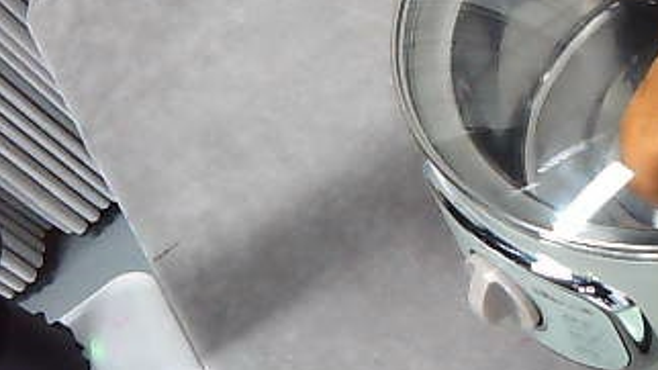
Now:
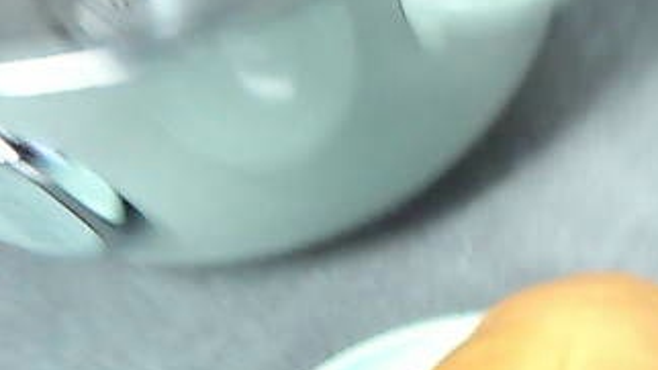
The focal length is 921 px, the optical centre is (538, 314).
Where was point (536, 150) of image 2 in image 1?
out of view
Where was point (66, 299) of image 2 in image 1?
out of view
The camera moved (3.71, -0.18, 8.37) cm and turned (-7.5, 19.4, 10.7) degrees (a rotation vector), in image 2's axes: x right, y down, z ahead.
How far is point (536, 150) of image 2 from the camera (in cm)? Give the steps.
Same point in image 1: out of view, so can't triangulate
Estimated depth ~ 34.0 cm
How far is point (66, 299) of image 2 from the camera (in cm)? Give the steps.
Same point in image 1: out of view, so can't triangulate
Estimated depth ~ 33.5 cm
